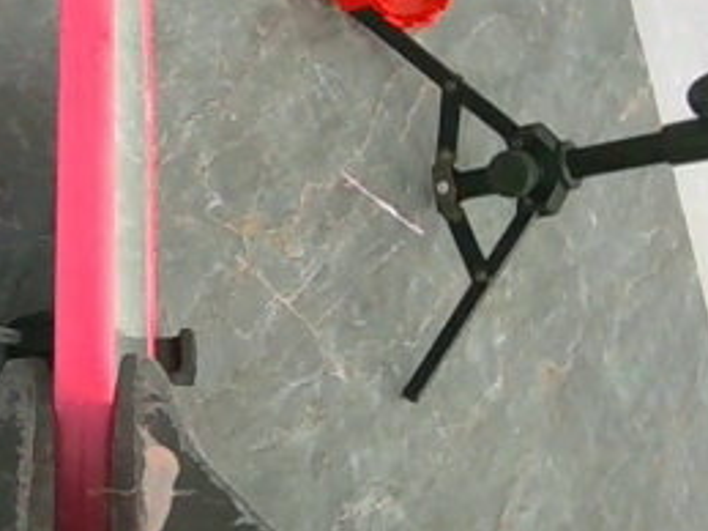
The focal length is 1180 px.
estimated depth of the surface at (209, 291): 18.0 inches
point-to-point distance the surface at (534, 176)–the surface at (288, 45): 4.9 inches
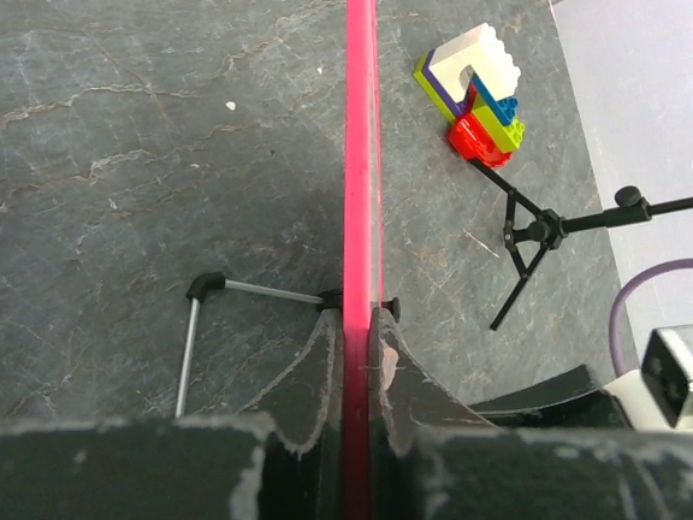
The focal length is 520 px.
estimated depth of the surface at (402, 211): 18.5 inches
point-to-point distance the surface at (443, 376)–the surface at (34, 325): 13.1 inches
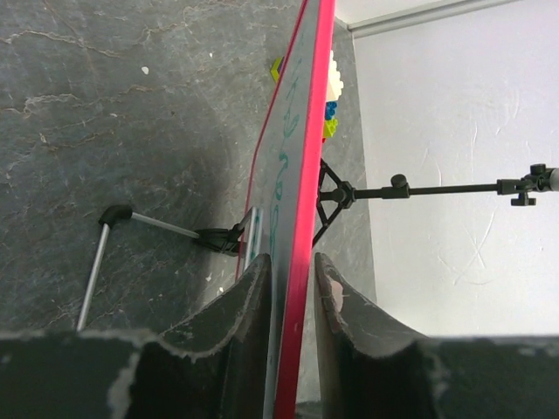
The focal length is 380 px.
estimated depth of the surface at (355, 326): 3.0 inches
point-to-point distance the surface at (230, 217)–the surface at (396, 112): 23.8 inches
